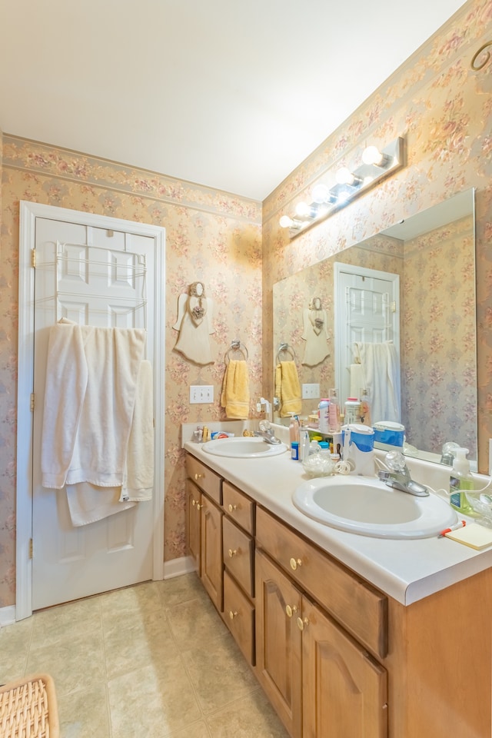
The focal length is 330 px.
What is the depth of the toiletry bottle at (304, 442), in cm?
150.9
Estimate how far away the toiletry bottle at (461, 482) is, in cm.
98.1
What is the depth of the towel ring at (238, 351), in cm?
217.8
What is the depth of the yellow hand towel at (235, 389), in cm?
208.8
